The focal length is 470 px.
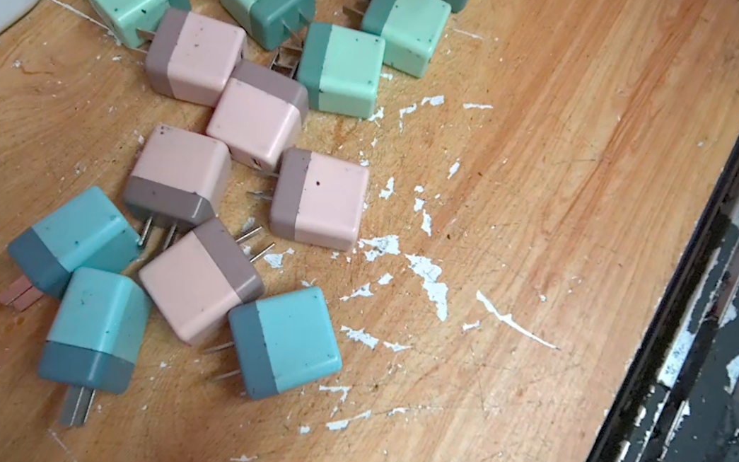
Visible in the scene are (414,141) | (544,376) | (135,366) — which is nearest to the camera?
(135,366)

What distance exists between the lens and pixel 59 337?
187 millimetres

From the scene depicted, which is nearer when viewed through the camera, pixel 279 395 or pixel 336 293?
pixel 279 395

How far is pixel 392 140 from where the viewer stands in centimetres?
28.8

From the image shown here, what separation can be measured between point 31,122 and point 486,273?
265 mm

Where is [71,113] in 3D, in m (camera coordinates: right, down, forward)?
(-0.168, -0.061, 0.264)

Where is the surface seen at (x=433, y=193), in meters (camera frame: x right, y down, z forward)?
(0.037, -0.020, 0.280)

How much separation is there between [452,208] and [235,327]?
138 mm

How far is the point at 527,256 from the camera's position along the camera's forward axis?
0.275m

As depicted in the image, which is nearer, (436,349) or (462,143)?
(436,349)

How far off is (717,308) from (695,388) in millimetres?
49

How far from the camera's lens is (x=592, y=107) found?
1.039ft

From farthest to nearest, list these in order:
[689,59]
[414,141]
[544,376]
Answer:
[689,59] > [414,141] > [544,376]

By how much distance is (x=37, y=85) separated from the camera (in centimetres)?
26.7

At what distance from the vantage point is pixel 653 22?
348mm

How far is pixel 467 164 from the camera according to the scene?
29.0 cm

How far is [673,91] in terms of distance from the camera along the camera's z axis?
330mm

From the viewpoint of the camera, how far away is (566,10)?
34.1 centimetres

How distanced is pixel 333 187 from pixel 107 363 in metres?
0.127

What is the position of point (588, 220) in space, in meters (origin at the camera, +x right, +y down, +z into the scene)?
(0.129, -0.005, 0.289)

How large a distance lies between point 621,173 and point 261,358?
0.240 metres

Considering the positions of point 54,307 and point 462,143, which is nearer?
point 54,307

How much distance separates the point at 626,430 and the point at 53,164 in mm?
336
